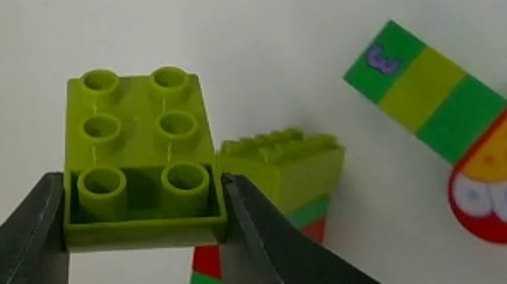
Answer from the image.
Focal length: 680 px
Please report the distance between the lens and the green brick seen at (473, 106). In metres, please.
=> Around 0.258 metres.
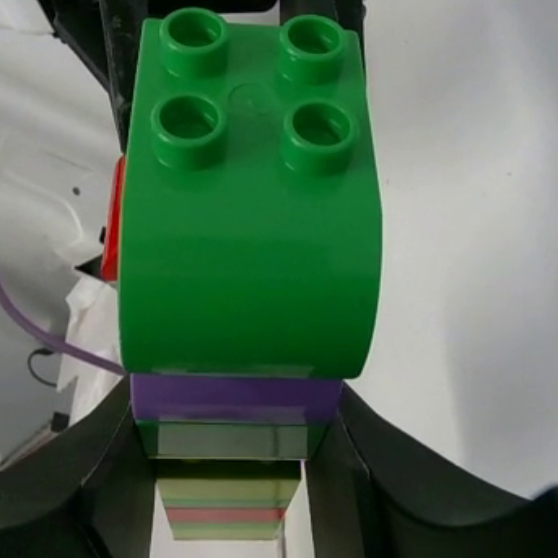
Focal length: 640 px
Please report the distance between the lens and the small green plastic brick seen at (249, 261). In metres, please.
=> Around 0.076 metres.
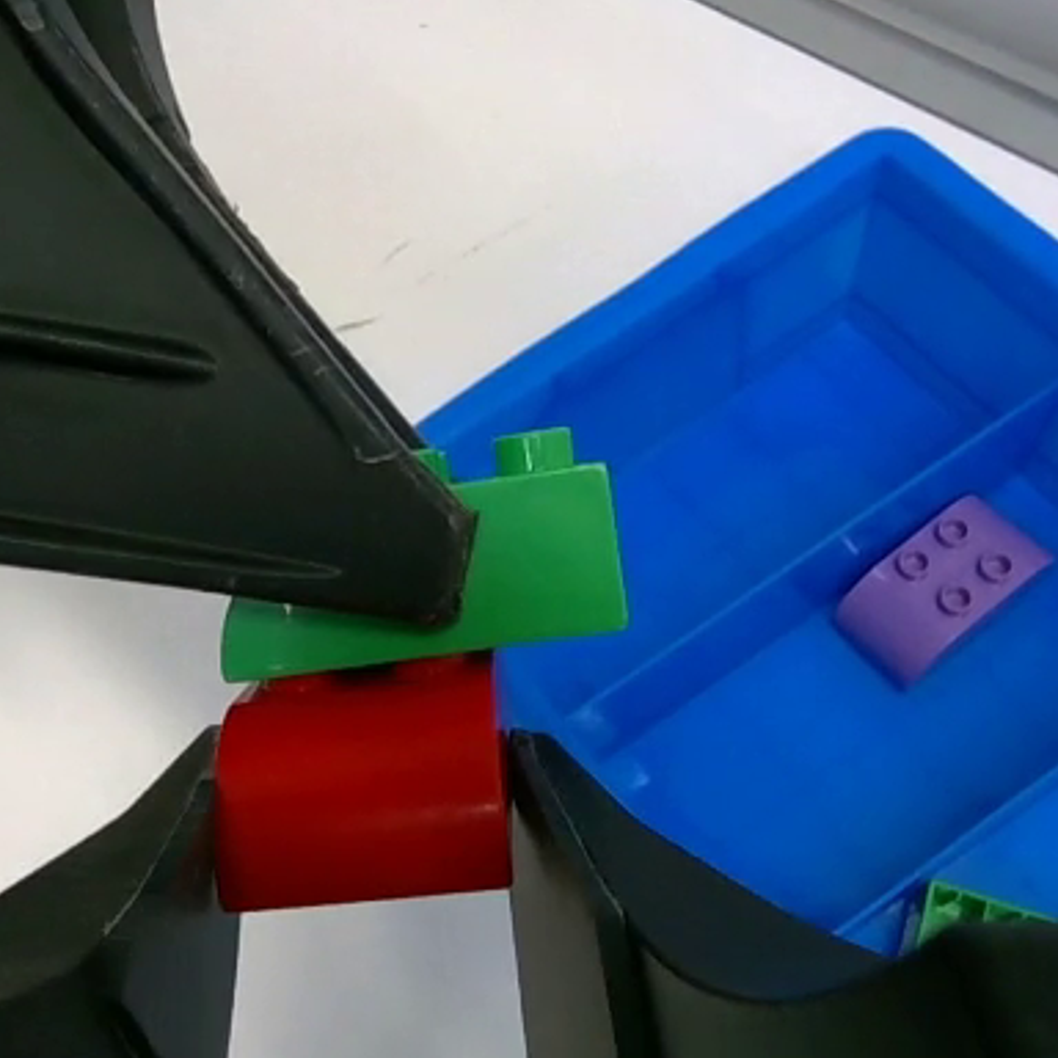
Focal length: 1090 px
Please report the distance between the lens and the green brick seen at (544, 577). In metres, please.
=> Around 0.123 metres.
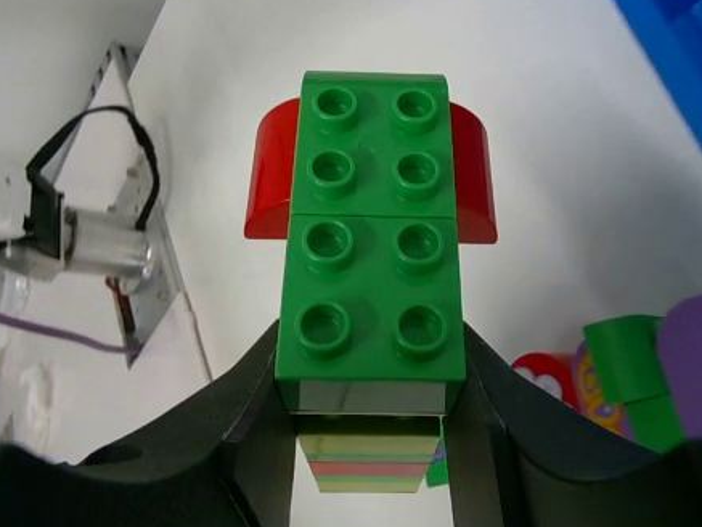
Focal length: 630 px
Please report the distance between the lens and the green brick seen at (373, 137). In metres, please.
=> Around 0.128 metres.
